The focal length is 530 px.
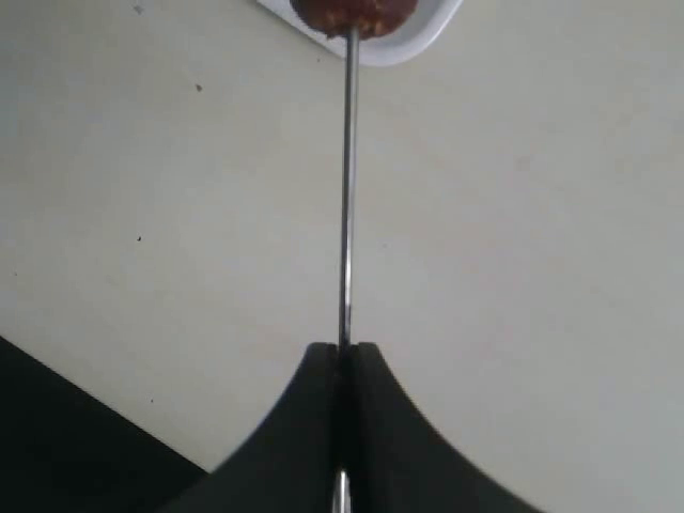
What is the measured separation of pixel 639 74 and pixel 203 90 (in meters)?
0.19

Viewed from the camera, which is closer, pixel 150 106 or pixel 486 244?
pixel 486 244

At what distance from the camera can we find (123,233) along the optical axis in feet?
0.88

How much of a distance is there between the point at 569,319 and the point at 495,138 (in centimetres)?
8.5

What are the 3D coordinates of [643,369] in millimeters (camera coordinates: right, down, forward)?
(130, 57, 228)

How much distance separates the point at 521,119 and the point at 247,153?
0.12m

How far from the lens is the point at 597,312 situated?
22.8 centimetres

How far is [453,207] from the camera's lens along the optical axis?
23.5 cm

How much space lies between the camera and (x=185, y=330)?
268mm

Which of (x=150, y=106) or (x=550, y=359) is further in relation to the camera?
(x=150, y=106)

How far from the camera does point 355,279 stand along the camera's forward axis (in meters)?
0.25

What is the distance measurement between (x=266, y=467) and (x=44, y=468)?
28.9 centimetres

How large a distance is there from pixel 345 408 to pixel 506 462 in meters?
0.17

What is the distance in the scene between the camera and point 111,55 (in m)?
0.26

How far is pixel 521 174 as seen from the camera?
0.23m

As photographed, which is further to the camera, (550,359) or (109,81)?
(109,81)

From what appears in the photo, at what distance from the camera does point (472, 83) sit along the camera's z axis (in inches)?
8.95

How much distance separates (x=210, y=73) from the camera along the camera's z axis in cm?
25.0

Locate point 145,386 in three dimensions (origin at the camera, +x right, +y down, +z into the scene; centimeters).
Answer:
(-10.1, 7.8, 27.6)

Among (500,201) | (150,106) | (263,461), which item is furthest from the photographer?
(150,106)

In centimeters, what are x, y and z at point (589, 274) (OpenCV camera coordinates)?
(10.7, 1.6, 22.7)

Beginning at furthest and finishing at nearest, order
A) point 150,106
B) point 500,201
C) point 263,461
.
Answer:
point 150,106, point 500,201, point 263,461

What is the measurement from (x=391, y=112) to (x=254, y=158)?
68mm
